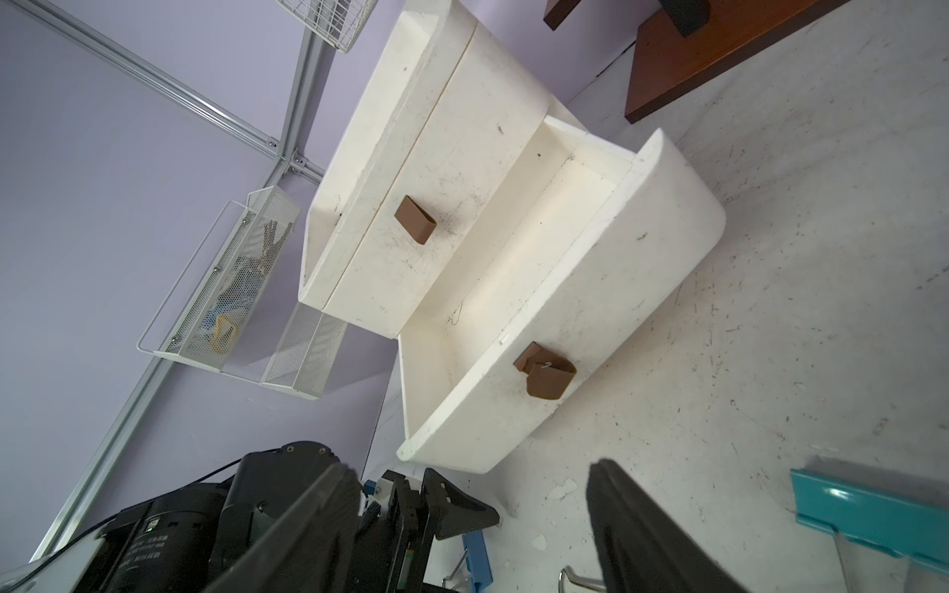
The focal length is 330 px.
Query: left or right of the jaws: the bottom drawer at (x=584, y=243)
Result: right
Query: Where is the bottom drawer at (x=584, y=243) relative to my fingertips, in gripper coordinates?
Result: right 6.3 cm; up 2.7 cm; forward 11.4 cm
